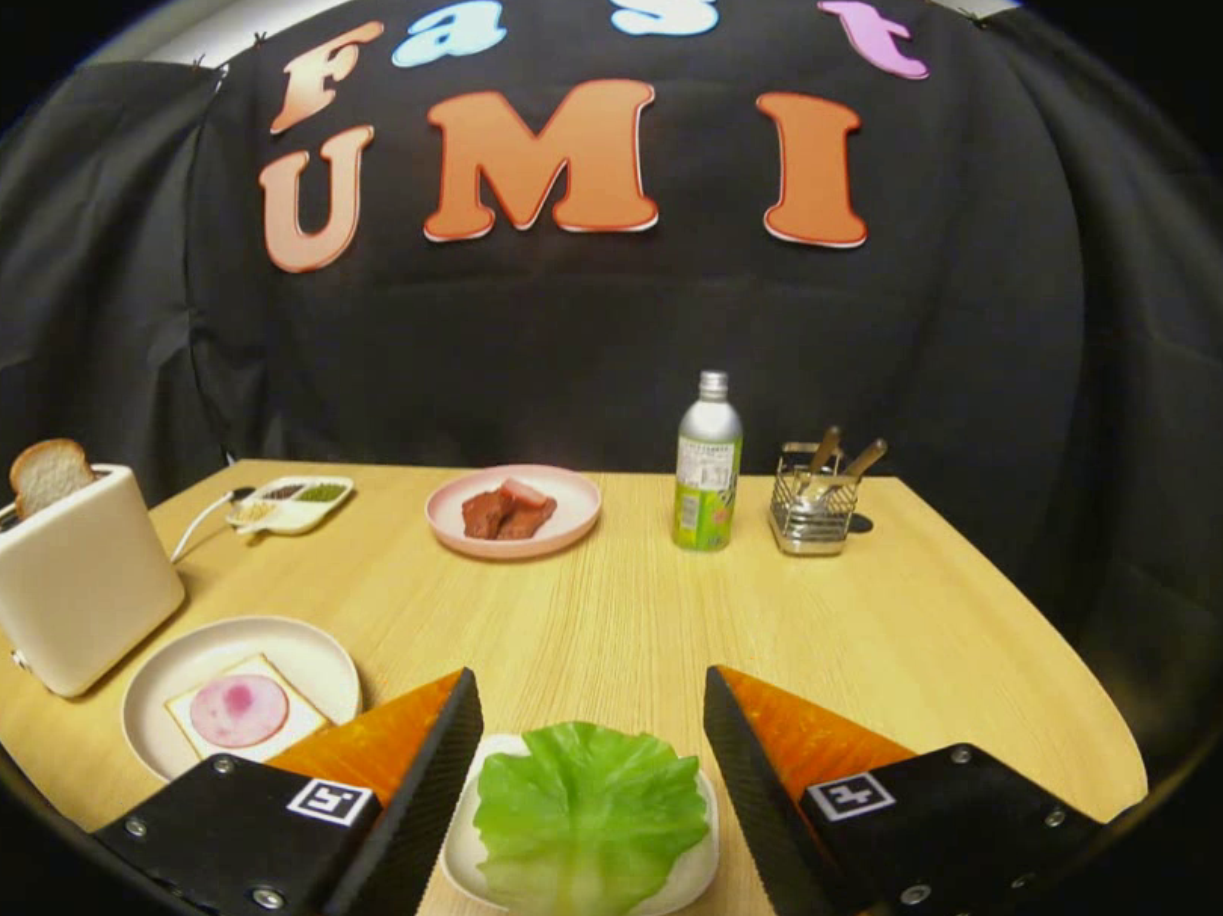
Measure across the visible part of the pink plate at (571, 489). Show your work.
True span ≈ 20.0 cm
Opposite edges: (426, 512), (598, 512)
Span in pixels = 598 - 426 = 172 px
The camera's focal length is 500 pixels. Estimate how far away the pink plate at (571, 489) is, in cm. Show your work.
Distance = focal length · true span / span in pixels = 500 · 20.0 / 172 = 58.1 cm
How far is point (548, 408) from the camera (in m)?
0.765
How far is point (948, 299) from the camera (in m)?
0.576
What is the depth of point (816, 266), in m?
0.603
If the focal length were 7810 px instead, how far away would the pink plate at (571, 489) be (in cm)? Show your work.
Distance = focal length · true span / span in pixels = 7810 · 20.0 / 172 = 908.1 cm
